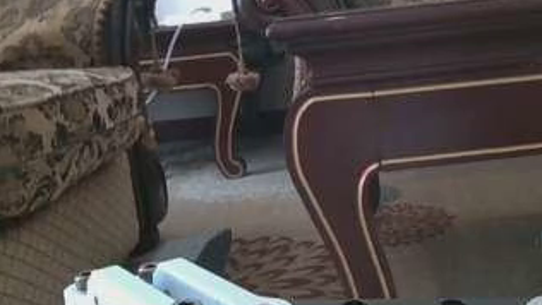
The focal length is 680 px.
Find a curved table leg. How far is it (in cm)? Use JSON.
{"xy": [335, 170], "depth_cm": 87.4}
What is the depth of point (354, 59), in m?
0.847
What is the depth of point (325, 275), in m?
1.311
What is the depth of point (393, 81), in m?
0.857
